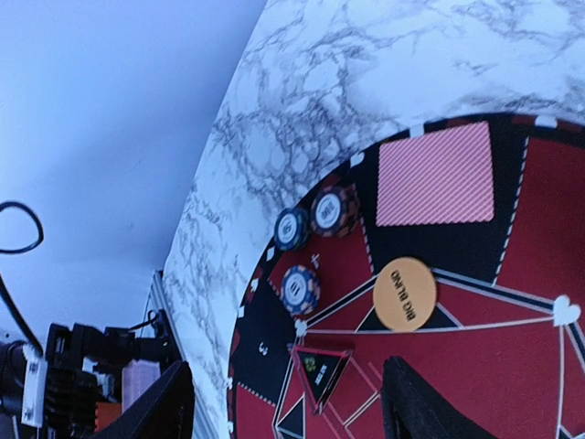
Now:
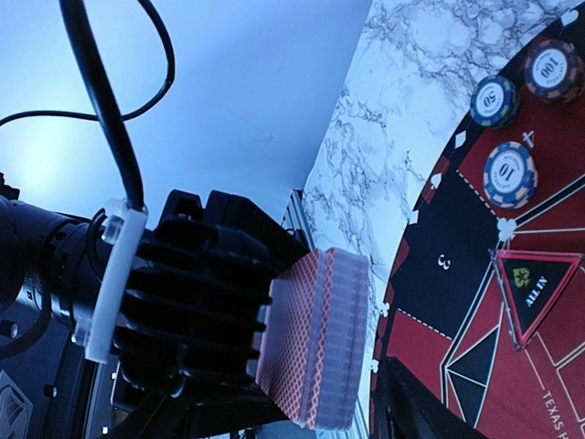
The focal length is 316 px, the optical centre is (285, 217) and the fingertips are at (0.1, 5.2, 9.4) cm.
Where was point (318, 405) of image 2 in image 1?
out of view
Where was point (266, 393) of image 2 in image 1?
out of view
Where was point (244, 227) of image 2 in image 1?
[97, 353]
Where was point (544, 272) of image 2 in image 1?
[324, 361]
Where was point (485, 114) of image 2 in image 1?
[283, 241]
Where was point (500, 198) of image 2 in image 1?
[291, 308]
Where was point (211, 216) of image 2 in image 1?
[74, 346]
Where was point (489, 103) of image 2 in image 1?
[286, 232]
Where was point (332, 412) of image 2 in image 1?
out of view
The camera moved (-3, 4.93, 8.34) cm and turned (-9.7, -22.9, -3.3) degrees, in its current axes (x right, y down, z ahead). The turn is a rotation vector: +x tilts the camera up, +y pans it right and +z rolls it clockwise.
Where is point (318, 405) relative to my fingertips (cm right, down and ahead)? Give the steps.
Match in image 1: out of view, so can't triangulate
Depth by eye ≈ 8.7 cm
Right of the camera ≈ 1.0 cm
Down from the camera ≈ 5.9 cm
Offset = (right, down, depth) - fingertips = (1.0, 5.9, 8.7) - (0.1, 5.2, 9.4) = (0.9, 0.7, -0.7) cm
Is that point where the fingertips would close? yes
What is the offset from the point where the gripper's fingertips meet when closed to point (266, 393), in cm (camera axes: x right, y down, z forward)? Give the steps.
Match in image 1: out of view, so can't triangulate
Depth by eye ≈ 12.8 cm
Right of the camera ≈ -0.8 cm
Down from the camera ≈ 8.0 cm
Offset = (right, down, depth) - fingertips = (-0.8, 8.0, 12.8) - (0.1, 5.2, 9.4) = (-0.9, 2.8, 3.4) cm
Is that point where the fingertips would close? no
